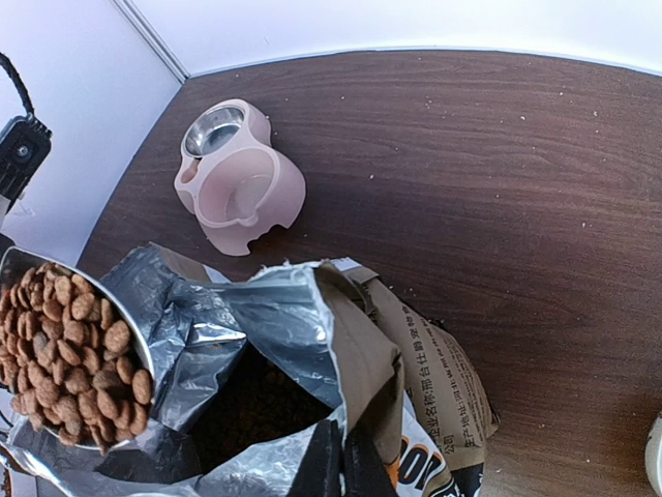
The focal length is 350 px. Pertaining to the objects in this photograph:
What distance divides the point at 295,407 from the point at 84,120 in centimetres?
77.8

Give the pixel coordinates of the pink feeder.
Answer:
(240,181)

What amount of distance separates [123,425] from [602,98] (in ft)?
1.954

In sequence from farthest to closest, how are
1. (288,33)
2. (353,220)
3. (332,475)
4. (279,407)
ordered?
(288,33)
(353,220)
(279,407)
(332,475)

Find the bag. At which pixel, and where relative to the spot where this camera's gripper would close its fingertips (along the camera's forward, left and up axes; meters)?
(253, 399), offset (0.106, 0.052, -0.039)

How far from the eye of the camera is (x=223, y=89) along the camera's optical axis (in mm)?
687

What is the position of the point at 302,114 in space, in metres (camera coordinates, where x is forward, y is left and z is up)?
(0.548, 0.055, 0.216)

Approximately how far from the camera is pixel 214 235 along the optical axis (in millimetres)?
444

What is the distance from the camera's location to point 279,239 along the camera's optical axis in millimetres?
446

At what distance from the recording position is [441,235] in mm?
375

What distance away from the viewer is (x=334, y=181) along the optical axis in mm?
459

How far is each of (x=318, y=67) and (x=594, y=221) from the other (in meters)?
0.528

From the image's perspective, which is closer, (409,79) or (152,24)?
(409,79)

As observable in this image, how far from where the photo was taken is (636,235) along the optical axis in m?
0.290

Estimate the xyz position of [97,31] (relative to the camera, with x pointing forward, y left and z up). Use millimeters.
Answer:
(577, 553, 498)

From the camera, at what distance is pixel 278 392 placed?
0.671 ft

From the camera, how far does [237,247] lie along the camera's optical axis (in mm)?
447

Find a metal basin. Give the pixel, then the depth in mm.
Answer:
(214,129), 567 mm

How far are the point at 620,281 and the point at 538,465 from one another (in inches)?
7.92
